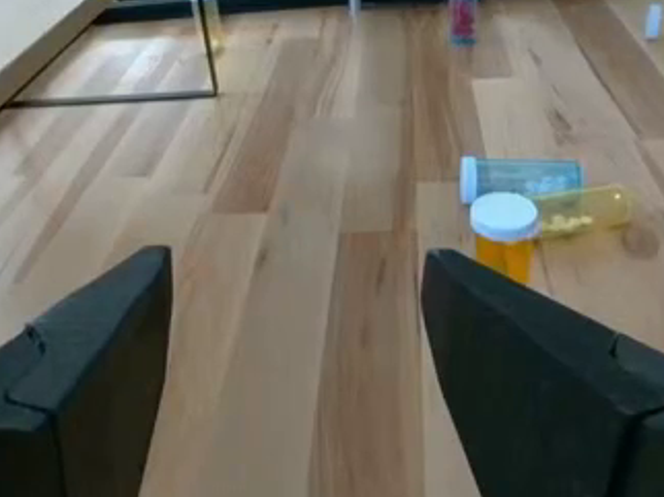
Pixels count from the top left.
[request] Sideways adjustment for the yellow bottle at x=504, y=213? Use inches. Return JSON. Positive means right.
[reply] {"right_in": 3.7}
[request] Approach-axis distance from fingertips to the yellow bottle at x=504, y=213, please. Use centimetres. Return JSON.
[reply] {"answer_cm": 15.3}
